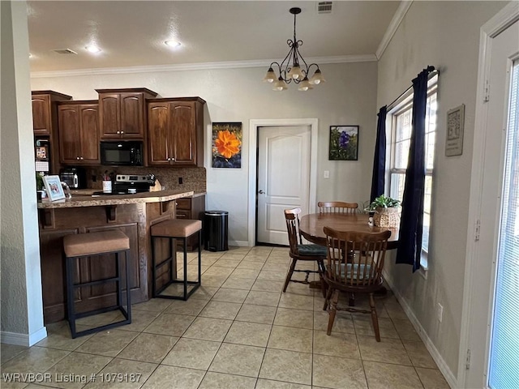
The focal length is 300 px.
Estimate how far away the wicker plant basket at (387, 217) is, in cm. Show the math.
Edge pixels: (373, 217), (400, 217)
True size ≈ 25.4 cm
Size in the image = 400 − 373 = 27 px
Depth = focal length × true size ÷ size in the image = 300 × 25.4 ÷ 27 = 282.2 cm
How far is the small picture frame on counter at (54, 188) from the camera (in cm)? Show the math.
Edge pixels: (49, 175), (58, 201)
True size ≈ 22.5 cm
Size in the image = √((58 − 49)² + (201 − 175)²) = 28 px
Depth = focal length × true size ÷ size in the image = 300 × 22.5 ÷ 28 = 241.1 cm
